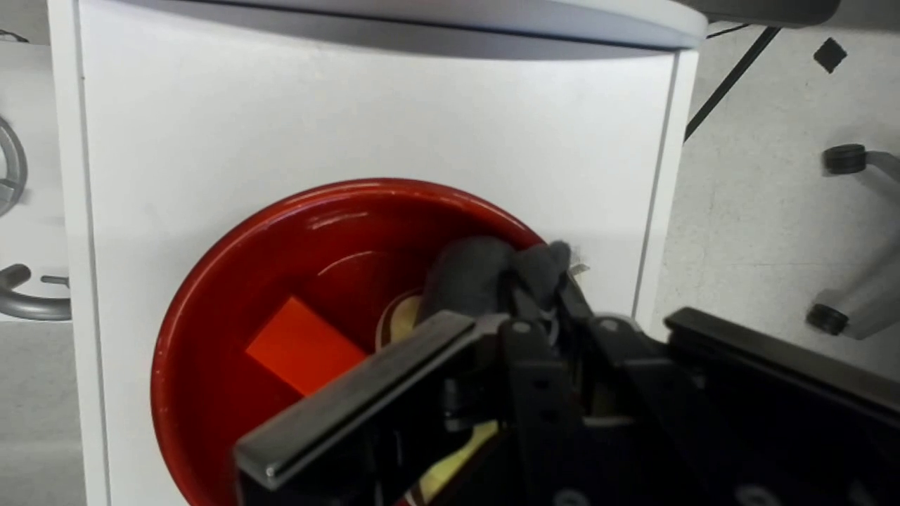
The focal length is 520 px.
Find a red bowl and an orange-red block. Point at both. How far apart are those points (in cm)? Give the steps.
Red bowl: at (204, 336), depth ~ 19.8 cm
Orange-red block: at (307, 345), depth ~ 21.3 cm
Difference in the image plane ~ 3.6 cm
Depth difference = 21.3 - 19.8 = 1.5 cm
Distance = sqrt(difference in the image plane**2 + depth difference**2) = sqrt(3.6**2 + 1.5**2) = 3.9 cm
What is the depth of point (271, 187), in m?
0.218
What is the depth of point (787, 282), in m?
1.280
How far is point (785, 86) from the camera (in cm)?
116.0
